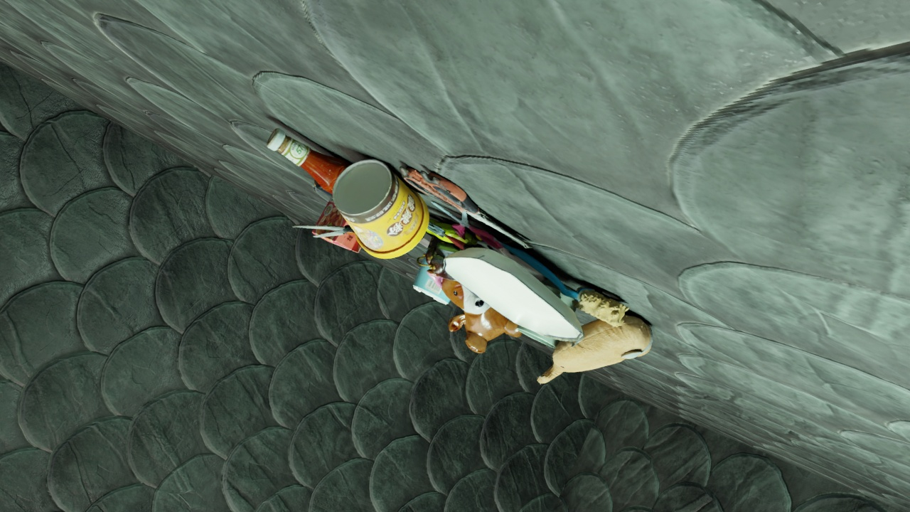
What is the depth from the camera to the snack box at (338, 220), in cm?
127.2
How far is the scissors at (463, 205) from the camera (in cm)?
89.1
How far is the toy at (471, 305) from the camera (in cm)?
123.0
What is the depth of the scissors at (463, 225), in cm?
101.5
